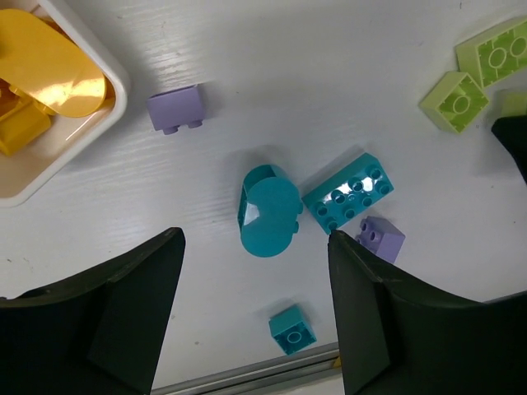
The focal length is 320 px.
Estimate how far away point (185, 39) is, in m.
0.206
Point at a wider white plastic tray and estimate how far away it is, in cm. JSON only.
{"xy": [26, 170], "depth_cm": 19.5}
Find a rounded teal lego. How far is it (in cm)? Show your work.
Position in the image: (272, 206)
Edges: (264, 256), (277, 166)
Span in pixels = sqrt((277 - 264)^2 + (256 - 166)^2) = 91 px
Real span ≈ 6.8 cm
Depth = focal length * real span / span in pixels = 320 * 6.8 / 91 = 23.9 cm
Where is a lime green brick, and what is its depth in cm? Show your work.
Position in the image: (456, 100)
Edges: (437, 84), (473, 120)
Span in pixels = sqrt((473 - 437)^2 + (120 - 84)^2) = 51 px
Real span ≈ 3.7 cm
Depth = focal length * real span / span in pixels = 320 * 3.7 / 51 = 23.2 cm
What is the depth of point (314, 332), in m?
0.321
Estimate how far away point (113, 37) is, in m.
0.200
